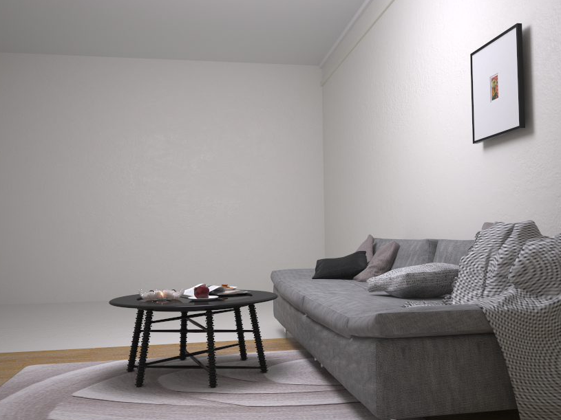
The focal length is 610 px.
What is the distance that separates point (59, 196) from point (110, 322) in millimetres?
2761

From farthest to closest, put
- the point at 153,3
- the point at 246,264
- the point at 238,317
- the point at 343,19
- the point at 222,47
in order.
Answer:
1. the point at 246,264
2. the point at 222,47
3. the point at 343,19
4. the point at 153,3
5. the point at 238,317

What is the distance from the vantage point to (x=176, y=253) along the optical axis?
8.26 meters

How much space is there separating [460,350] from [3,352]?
11.5 feet

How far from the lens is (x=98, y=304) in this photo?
25.3 ft

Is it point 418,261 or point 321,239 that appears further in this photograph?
point 321,239

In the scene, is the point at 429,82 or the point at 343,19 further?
the point at 343,19

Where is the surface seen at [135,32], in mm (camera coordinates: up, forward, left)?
(2081, 7274, 1696)

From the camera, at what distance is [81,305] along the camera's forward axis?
24.9 ft

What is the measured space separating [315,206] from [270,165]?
2.81ft

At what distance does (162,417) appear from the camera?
8.73 feet

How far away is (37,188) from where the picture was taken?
8052mm

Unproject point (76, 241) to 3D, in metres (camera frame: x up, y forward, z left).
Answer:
(-0.41, 8.09, 2.63)

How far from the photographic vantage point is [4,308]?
7416mm

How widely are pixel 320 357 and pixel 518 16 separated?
2.18m

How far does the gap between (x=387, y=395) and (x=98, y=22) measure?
5.99 meters

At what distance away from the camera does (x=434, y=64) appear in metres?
4.55

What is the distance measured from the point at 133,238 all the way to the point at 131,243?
77mm

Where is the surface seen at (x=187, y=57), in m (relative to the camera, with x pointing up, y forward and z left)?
(2.04, 8.26, 1.24)

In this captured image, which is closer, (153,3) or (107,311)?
(153,3)

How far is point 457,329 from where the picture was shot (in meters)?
2.21

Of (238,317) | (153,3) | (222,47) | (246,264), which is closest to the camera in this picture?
(238,317)

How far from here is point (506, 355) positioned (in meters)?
2.20
